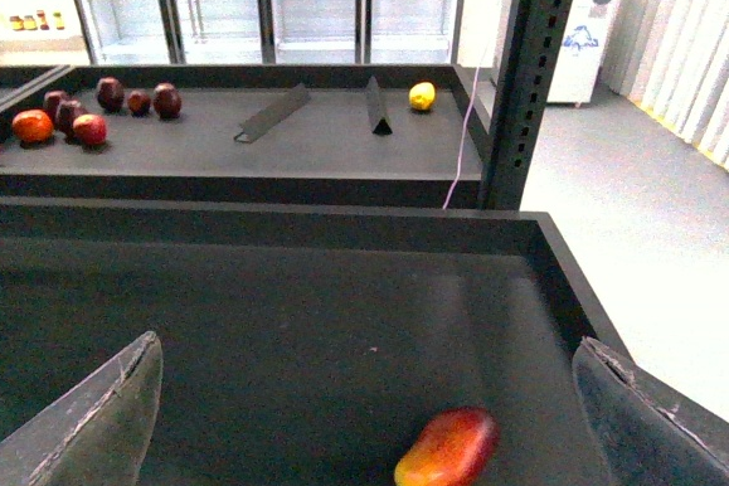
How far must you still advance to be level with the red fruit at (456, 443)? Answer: ~9.3 inches
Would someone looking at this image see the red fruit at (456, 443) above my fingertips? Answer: no
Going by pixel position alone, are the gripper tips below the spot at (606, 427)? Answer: no
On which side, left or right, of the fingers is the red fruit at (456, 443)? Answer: right
